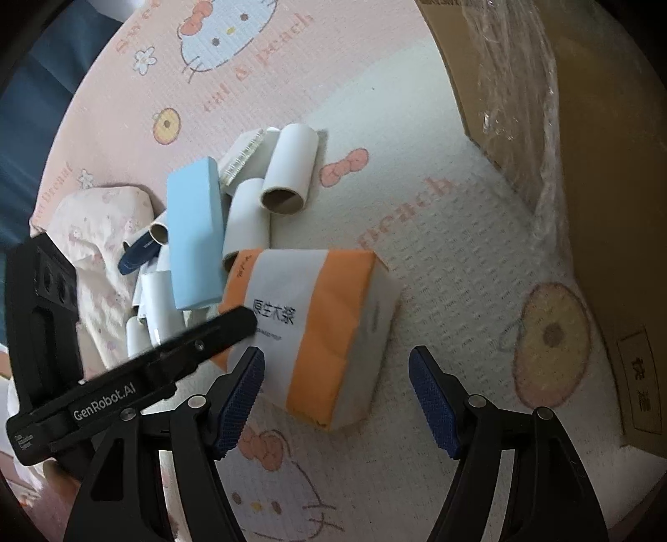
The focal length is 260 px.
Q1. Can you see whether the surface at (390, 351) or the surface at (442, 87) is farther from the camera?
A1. Farther: the surface at (442, 87)

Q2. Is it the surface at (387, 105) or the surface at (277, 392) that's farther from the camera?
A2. Farther: the surface at (387, 105)

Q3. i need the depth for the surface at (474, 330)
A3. It's about 11.9 cm away.

